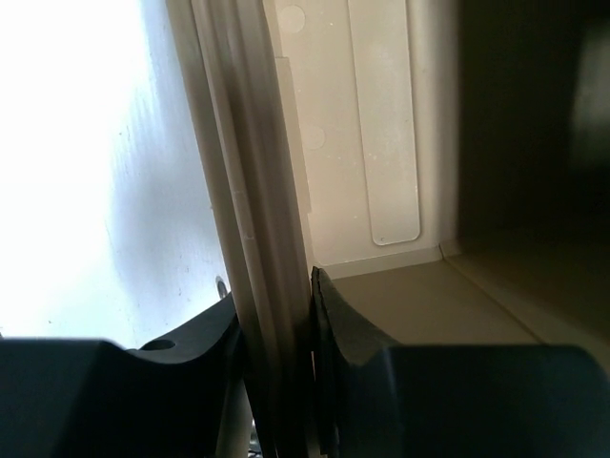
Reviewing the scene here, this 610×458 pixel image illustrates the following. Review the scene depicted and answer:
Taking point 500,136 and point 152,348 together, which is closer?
point 152,348

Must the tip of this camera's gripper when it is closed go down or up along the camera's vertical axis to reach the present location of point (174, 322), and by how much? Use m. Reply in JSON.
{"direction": "down", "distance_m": 0.048}

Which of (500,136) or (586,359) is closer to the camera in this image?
(586,359)

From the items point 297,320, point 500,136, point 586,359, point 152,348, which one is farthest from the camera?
point 500,136

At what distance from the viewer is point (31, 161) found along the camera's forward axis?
0.235 m

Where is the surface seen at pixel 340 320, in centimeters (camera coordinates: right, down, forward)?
(0.9, 2.1, 9.2)

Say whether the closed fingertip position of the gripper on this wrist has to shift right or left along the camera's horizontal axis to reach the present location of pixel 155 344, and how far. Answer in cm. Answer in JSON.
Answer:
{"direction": "left", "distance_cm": 2.4}

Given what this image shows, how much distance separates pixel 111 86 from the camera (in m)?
0.225

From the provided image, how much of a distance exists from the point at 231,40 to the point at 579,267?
0.748ft

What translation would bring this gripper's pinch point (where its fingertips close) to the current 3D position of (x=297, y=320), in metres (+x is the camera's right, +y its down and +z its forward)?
(0.004, 0.005, -0.053)

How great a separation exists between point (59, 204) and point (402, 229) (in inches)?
9.16

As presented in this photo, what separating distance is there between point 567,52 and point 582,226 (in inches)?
4.50

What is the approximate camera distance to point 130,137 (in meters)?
0.235

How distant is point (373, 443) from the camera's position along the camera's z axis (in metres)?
0.049

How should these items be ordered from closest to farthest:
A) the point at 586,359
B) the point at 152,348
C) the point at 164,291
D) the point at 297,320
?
the point at 586,359 < the point at 152,348 < the point at 297,320 < the point at 164,291

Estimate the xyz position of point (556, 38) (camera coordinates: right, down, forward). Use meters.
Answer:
(0.157, -0.123, 0.231)

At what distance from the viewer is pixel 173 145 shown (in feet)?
0.783

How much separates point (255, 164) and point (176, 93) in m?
0.177

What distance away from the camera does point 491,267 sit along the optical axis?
0.769 feet

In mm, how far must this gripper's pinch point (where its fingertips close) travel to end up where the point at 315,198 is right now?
111

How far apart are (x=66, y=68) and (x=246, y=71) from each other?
0.204 meters

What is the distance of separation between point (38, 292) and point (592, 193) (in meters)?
0.401

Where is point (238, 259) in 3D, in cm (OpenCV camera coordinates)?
(-1.6, 0.6, 8.8)

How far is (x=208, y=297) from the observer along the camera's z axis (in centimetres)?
27.3

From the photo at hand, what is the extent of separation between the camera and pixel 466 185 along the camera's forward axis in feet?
0.844

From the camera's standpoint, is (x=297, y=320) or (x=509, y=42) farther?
(x=509, y=42)

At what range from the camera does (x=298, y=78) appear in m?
0.230
